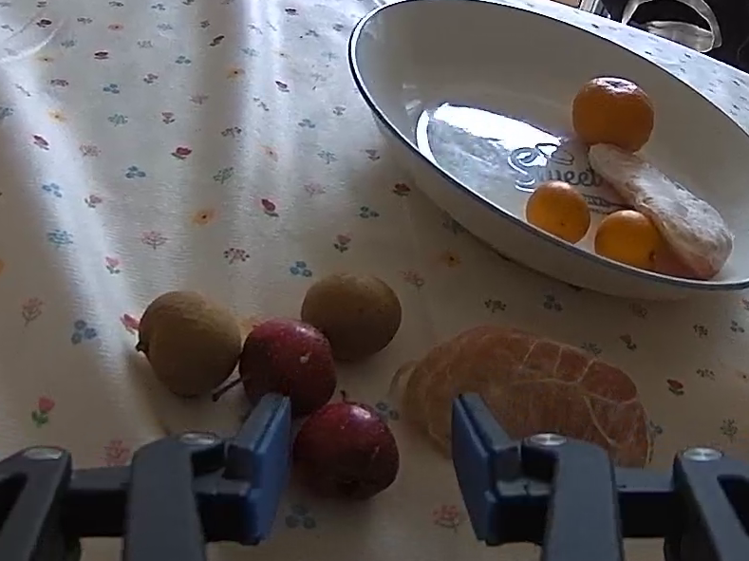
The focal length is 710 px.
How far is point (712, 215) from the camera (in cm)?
26.3
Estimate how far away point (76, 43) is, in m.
0.302
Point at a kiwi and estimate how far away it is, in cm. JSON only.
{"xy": [190, 338], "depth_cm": 17.1}
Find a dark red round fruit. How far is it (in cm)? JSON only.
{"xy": [343, 445], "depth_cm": 15.9}
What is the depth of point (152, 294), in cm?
20.4
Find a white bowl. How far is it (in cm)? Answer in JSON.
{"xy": [469, 85], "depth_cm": 33.4}
